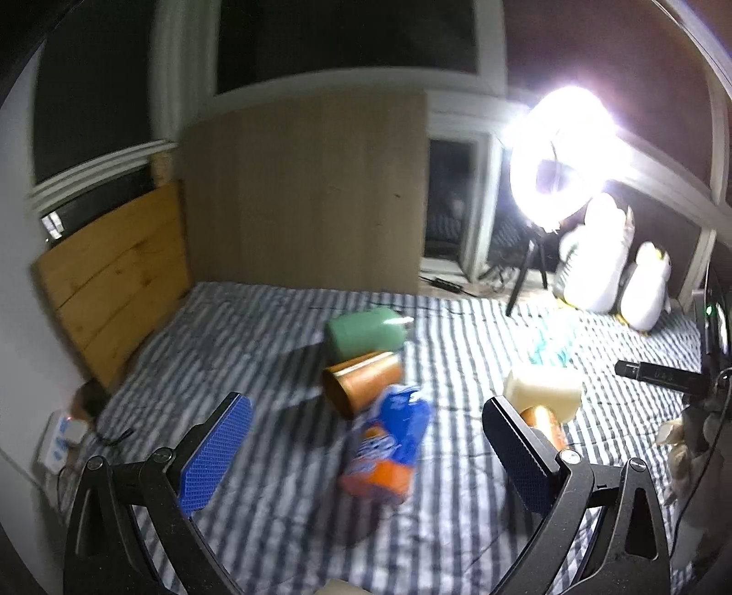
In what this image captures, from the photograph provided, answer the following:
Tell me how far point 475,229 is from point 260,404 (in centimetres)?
54.7

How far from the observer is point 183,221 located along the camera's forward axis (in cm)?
57.1

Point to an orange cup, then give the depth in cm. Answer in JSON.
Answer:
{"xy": [361, 382], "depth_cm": 30.8}

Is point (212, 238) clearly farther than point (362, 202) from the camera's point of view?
Yes

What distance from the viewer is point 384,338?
1.291 ft

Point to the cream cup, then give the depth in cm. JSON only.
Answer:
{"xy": [544, 394], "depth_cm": 28.6}

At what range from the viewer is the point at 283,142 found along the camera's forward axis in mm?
469

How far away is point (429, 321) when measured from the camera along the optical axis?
49.6cm

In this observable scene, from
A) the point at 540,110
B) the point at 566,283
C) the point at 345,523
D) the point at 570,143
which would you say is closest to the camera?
the point at 345,523

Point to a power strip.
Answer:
(59, 440)

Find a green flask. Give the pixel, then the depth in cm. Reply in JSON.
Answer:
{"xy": [366, 332], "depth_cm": 38.4}

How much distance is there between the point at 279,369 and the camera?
40.6cm

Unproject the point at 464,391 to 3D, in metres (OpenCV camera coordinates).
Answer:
(0.137, 0.112, 0.371)

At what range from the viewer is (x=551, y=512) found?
0.138 ft

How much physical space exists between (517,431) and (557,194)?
1.752 feet

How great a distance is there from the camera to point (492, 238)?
0.61m

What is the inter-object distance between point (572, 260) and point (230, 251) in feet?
2.61

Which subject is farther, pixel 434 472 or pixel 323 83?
pixel 323 83

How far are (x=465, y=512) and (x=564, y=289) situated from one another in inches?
21.50

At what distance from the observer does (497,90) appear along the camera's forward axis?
378 mm

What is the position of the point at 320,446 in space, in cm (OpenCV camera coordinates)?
(-5.5, 16.0, 30.6)
